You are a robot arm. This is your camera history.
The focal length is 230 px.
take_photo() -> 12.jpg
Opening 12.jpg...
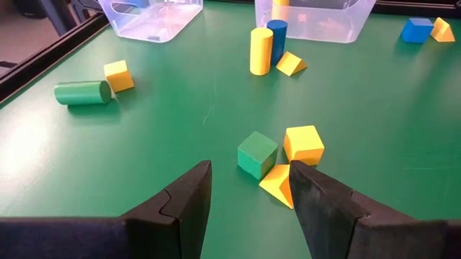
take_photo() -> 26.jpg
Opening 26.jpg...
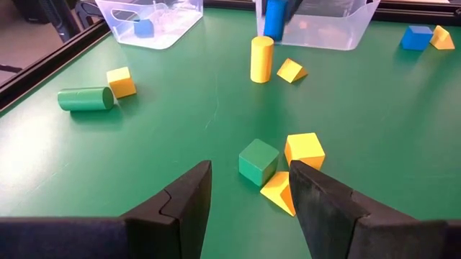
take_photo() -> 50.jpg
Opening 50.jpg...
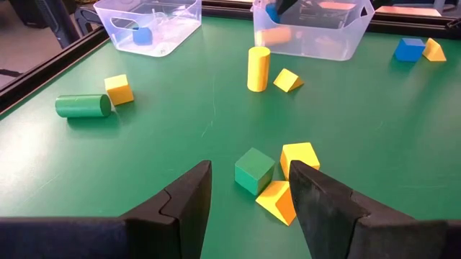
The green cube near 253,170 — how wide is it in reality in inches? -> 1.5 inches
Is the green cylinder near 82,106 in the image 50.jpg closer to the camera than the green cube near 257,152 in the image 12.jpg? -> no
